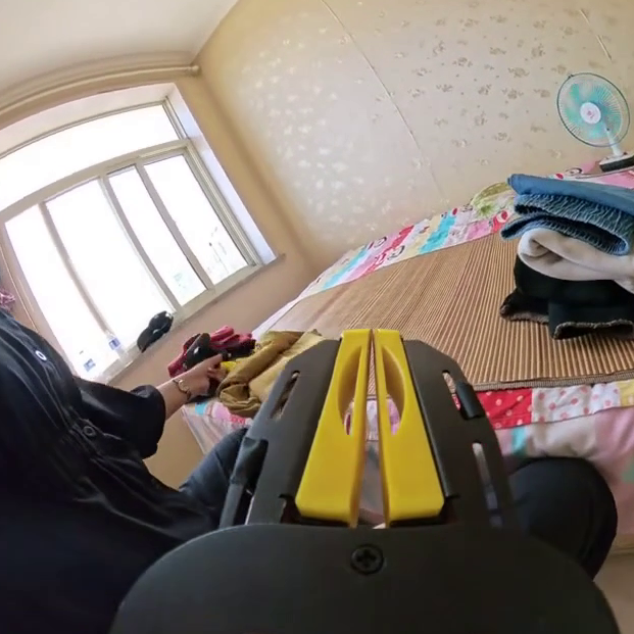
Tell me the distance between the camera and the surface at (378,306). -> approx. 0.92 meters
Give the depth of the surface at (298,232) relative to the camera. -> approx. 2.58 meters
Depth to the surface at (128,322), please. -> approx. 1.82 meters
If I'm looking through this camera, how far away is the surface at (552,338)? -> approx. 0.34 meters
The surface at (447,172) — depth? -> approx. 1.58 meters
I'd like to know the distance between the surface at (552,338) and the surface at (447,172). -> approx. 1.64 meters
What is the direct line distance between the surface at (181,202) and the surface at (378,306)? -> approx. 2.14 meters
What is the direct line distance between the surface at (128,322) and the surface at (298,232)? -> approx. 1.59 meters
